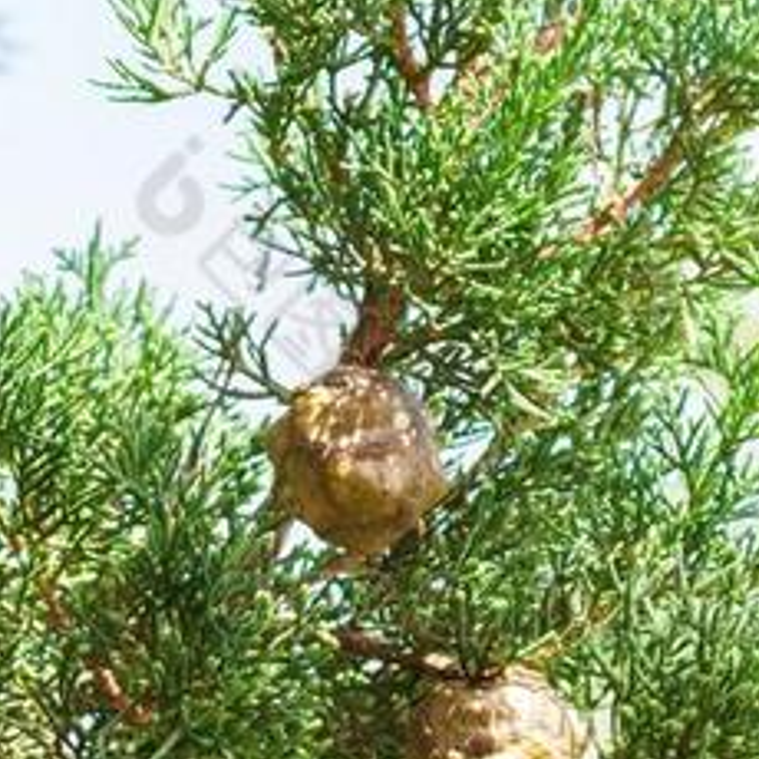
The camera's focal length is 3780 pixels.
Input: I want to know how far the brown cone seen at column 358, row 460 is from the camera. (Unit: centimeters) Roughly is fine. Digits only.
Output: 59
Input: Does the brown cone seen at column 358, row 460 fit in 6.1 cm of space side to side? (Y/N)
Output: Y
